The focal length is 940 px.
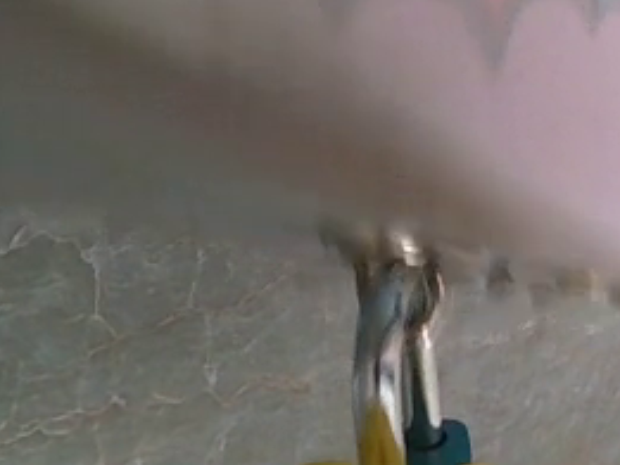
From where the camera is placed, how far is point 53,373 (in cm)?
17.0

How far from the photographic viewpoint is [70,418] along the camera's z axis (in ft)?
0.580

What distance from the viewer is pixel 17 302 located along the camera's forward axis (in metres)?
0.159

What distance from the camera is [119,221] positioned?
0.169 m

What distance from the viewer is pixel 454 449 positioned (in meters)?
0.091

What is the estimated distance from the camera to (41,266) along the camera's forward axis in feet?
0.524

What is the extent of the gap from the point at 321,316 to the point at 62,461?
0.239ft

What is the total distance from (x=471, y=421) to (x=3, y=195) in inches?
8.18

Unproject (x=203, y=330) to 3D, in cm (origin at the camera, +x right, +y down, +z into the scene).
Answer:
(-2.2, 2.0, 19.6)

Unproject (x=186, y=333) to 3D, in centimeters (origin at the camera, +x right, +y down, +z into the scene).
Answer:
(-2.5, 2.0, 19.3)

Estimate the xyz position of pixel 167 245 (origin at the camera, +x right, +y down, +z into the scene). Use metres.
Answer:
(-0.027, 0.002, 0.180)

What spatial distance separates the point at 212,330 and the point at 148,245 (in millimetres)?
30

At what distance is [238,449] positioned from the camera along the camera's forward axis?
221mm

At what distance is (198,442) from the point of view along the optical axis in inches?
8.18

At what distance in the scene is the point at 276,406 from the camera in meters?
0.226

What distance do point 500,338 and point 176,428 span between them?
0.479 ft
